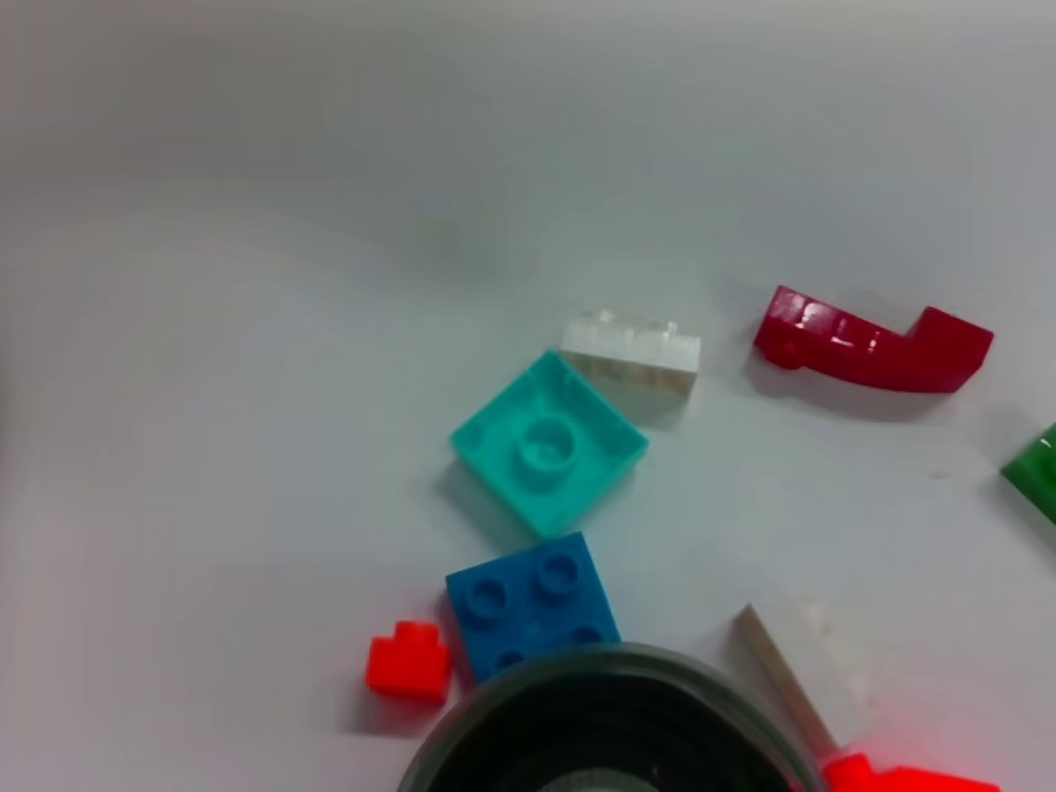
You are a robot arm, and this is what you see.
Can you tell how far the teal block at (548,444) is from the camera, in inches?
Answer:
8.7 inches
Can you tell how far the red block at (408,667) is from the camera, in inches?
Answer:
7.9 inches
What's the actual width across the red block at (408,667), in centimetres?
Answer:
1.6 centimetres
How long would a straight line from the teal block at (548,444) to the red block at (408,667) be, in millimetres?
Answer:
56 millimetres
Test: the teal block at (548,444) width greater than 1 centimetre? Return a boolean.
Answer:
True
